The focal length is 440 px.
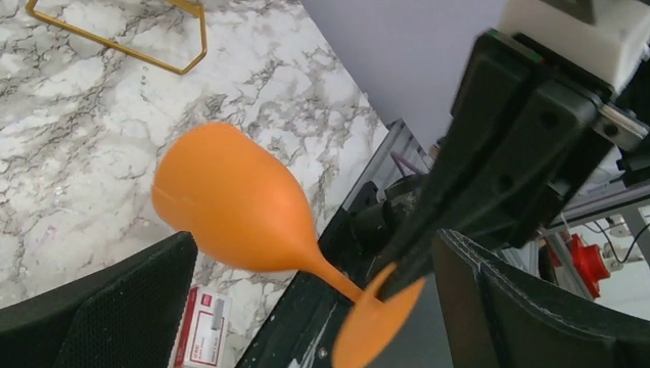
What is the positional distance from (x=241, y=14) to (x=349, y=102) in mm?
225

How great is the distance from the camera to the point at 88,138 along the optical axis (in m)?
0.387

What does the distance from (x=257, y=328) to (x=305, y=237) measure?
22.2 cm

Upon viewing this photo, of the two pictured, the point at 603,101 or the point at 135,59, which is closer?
the point at 603,101

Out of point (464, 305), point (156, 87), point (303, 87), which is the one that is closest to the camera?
point (464, 305)

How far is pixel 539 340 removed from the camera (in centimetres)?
7.4

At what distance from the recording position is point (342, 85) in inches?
29.48

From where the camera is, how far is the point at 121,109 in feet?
1.382

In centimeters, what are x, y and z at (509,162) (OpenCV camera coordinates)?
(8.0, -1.0, 18.9)

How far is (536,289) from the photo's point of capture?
9.1 cm

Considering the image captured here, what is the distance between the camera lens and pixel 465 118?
0.648 feet

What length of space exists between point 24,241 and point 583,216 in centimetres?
81.1

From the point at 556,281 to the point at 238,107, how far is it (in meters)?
1.411

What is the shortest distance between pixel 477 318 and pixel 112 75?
427 millimetres

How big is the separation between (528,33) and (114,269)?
182 millimetres

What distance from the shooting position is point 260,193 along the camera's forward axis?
0.260 meters

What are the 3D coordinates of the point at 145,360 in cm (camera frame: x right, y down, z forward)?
(-4.4, 4.3, 10.9)

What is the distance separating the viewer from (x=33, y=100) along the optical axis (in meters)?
0.364

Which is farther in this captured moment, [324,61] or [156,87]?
[324,61]

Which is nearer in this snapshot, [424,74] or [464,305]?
[464,305]

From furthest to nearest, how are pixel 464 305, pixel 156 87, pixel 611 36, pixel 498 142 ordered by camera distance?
1. pixel 156 87
2. pixel 498 142
3. pixel 611 36
4. pixel 464 305

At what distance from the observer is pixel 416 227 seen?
0.690ft

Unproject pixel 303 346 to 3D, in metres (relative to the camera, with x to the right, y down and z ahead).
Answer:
(-0.024, 0.175, 0.478)
